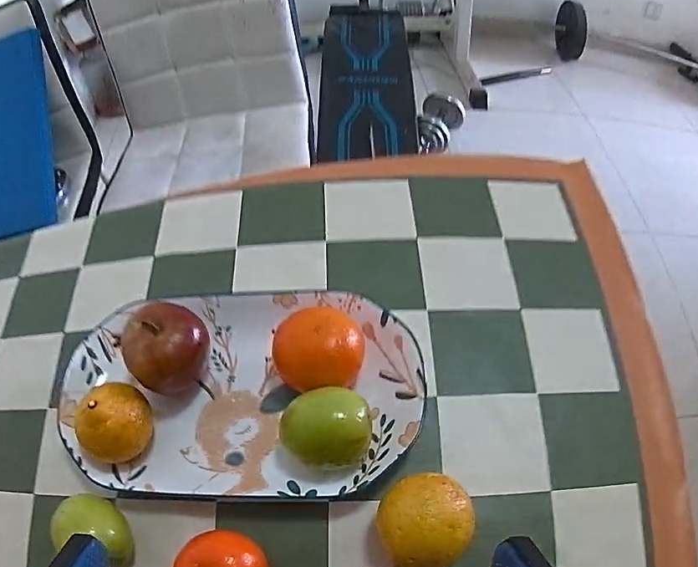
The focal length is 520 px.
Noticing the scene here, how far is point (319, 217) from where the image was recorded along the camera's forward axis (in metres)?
0.47

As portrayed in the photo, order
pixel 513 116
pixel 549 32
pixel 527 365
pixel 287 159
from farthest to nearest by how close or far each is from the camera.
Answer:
pixel 549 32
pixel 513 116
pixel 287 159
pixel 527 365

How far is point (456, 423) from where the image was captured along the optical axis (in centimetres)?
35.6

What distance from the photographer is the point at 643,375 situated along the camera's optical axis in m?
0.37

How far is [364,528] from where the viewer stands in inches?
12.37

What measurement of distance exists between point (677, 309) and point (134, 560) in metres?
1.47

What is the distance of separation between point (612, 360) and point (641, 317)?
0.06 m

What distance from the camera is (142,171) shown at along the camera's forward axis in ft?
3.25

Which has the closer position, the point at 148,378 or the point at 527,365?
the point at 148,378

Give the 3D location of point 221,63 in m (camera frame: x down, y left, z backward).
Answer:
(-0.474, 0.248, -0.992)

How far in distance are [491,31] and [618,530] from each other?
2.32 metres

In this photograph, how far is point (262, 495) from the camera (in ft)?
0.99

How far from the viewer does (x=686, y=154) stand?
167.8cm

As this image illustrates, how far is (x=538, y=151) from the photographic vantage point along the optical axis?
162.4 centimetres

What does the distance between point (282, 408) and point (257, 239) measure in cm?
16.9

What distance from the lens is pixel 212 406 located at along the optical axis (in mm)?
362

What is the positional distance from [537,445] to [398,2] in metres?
2.02

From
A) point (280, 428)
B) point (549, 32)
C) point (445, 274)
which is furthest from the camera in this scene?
point (549, 32)

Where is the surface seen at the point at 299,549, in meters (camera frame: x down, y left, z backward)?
(0.175, 0.031, -0.306)

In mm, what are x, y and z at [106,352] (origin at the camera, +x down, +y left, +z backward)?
(50, 195, -382)

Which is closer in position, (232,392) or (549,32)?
(232,392)

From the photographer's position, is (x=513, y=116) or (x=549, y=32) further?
(x=549, y=32)

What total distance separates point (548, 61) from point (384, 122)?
3.520ft
